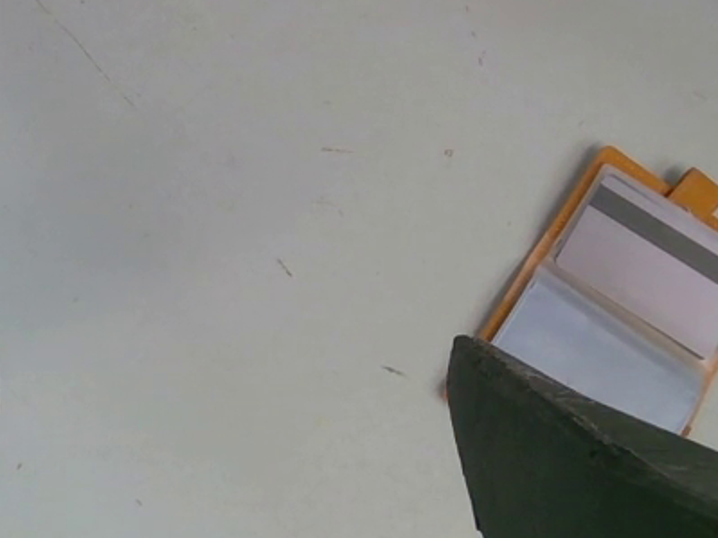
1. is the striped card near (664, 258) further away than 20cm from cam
yes
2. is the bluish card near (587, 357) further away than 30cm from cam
yes
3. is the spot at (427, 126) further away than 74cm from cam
no
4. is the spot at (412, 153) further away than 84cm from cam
no
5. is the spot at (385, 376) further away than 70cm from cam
no
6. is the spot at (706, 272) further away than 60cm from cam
no
